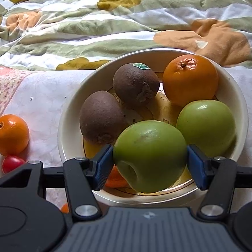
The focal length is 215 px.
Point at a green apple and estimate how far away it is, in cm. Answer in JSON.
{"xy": [150, 155], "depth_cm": 11.4}
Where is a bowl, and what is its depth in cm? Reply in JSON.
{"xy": [241, 105], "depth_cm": 19.4}
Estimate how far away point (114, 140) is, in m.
0.208
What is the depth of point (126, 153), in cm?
11.8
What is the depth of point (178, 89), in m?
0.212
